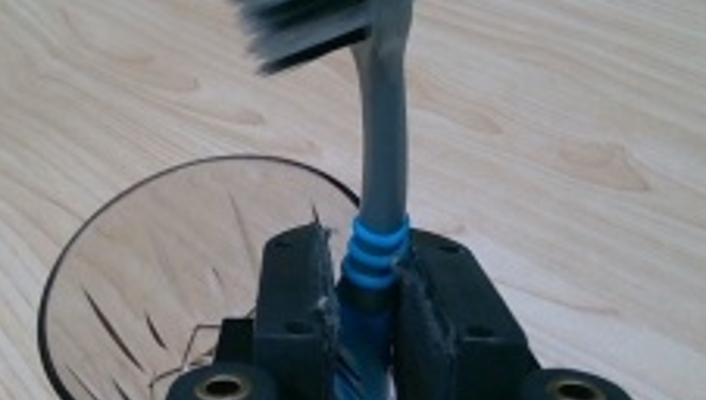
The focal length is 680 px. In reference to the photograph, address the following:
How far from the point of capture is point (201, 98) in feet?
1.158

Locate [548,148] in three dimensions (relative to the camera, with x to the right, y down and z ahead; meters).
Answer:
(0.084, -0.022, 0.305)

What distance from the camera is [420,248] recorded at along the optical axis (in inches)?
3.89

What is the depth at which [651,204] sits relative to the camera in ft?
0.917

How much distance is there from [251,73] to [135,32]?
8.8 centimetres

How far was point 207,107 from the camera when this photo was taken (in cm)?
34.7

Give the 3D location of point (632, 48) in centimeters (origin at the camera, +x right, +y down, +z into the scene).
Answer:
(13.5, -7.3, 34.7)

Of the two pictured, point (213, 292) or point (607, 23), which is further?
point (607, 23)

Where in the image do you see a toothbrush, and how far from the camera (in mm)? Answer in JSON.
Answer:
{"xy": [379, 276], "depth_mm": 96}

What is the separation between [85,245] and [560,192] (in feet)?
0.651

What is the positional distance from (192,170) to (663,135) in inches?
8.73

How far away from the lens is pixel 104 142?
1.109 feet

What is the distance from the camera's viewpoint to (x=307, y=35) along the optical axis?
0.080m

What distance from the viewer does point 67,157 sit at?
0.332m

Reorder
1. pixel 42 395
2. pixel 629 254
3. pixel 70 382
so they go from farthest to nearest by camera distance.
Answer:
pixel 629 254 > pixel 42 395 > pixel 70 382

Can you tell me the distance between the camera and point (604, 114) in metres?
0.317

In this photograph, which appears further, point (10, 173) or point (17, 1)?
point (17, 1)

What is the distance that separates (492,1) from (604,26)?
2.38 inches
